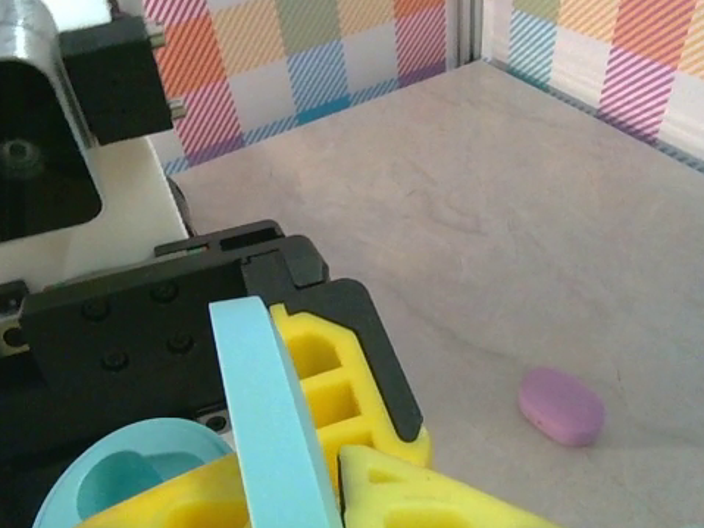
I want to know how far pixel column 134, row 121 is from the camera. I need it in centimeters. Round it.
About 11 centimeters.

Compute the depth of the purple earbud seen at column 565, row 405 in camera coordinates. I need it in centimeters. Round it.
About 41 centimeters.

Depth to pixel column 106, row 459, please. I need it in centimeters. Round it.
About 10 centimeters.

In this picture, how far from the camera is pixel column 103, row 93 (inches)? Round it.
About 4 inches.

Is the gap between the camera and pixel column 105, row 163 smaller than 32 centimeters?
Yes.

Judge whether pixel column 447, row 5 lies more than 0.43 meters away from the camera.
Yes.

